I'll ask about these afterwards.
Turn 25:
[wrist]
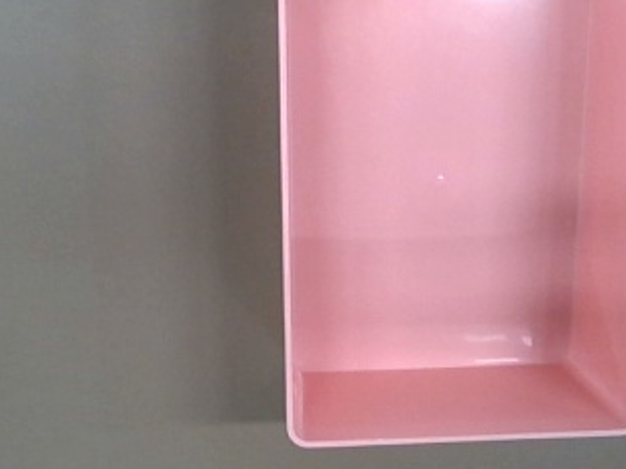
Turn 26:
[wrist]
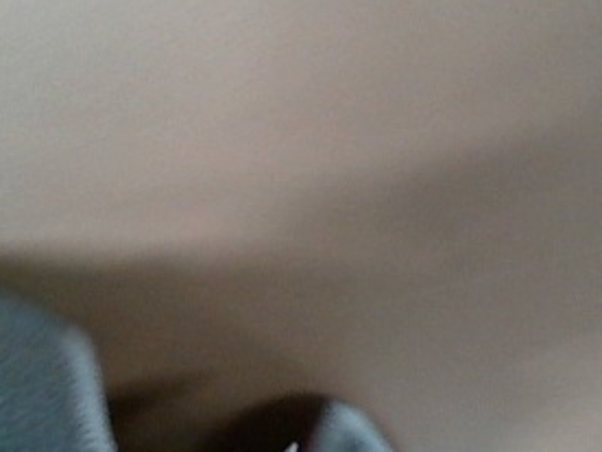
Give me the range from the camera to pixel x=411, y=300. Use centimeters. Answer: 19.8
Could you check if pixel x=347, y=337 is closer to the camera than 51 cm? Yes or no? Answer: yes
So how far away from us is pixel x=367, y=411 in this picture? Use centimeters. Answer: 21.4
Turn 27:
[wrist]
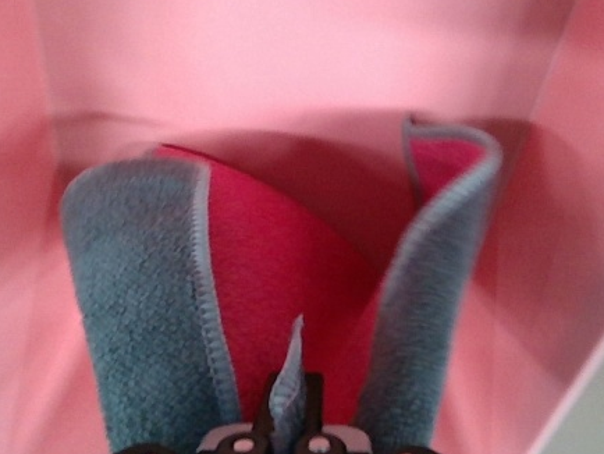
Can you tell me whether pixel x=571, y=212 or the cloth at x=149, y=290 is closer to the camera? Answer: cloth at x=149, y=290
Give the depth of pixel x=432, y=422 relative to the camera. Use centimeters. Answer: 14.6
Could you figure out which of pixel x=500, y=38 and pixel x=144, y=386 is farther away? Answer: pixel x=500, y=38
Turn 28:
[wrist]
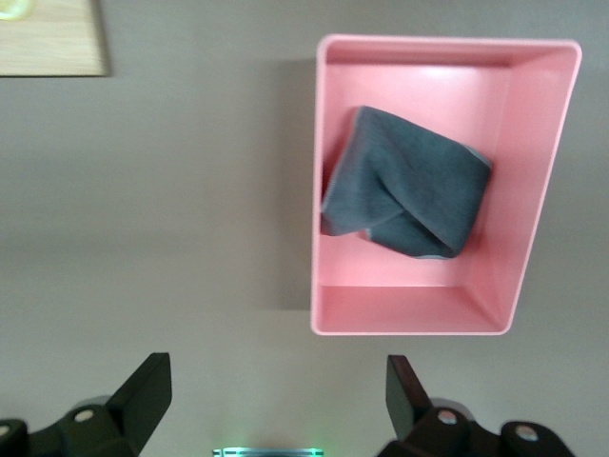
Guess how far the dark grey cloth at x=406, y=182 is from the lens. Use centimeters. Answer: 45.2
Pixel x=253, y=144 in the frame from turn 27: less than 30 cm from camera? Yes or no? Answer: yes
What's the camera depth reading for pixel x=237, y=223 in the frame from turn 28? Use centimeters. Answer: 49.2
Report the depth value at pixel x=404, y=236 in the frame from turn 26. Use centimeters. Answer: 19.0
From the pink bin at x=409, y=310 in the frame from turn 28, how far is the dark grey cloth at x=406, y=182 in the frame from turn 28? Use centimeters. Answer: 16.6
